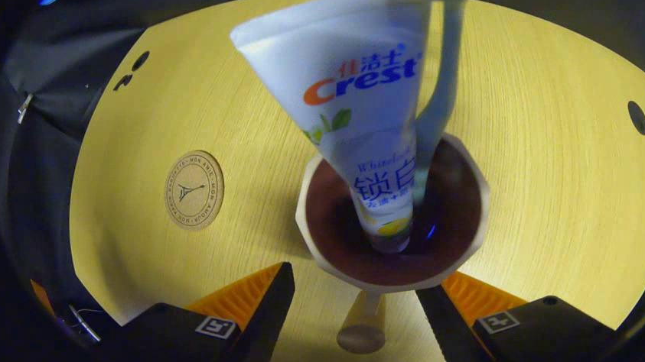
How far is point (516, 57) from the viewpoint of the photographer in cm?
16.8

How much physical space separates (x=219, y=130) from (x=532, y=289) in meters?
0.348

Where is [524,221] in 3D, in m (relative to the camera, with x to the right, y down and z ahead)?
(0.158, 0.042, 0.146)

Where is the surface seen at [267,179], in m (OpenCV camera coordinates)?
(-0.049, -0.001, 0.216)

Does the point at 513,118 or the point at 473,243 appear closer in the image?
the point at 473,243

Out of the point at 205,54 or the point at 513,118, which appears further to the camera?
the point at 205,54

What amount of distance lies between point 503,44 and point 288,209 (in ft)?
0.977

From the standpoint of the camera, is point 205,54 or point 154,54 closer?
point 205,54

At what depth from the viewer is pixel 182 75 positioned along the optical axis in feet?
0.969

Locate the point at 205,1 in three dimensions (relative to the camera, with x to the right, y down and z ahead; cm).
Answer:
(-23.8, -36.8, 30.2)

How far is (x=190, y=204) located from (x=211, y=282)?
0.094 metres

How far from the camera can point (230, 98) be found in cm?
25.1

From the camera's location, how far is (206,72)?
278 millimetres

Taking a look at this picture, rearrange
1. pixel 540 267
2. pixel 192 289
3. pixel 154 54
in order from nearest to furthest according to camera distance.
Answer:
pixel 540 267 < pixel 192 289 < pixel 154 54

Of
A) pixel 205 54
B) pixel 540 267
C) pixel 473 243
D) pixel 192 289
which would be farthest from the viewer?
pixel 205 54

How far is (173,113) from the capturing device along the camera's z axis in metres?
0.279

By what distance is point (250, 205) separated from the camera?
0.706 ft

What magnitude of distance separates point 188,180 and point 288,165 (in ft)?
0.406

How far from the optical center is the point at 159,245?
241mm

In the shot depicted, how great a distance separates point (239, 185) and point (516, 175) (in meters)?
0.243

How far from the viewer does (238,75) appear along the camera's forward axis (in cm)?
25.7

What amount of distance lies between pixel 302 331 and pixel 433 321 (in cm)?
13.1

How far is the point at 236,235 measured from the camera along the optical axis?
21.4cm
